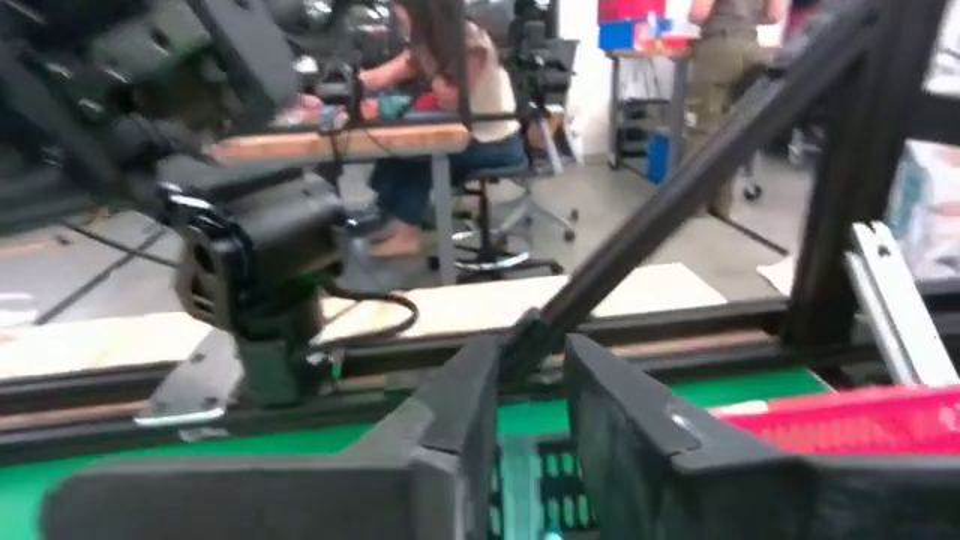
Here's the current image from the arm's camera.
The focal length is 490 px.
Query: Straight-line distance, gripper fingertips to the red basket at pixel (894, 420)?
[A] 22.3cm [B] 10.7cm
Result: A
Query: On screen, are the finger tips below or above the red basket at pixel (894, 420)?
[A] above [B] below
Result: A
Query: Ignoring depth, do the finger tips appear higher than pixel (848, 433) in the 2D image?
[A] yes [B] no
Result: A
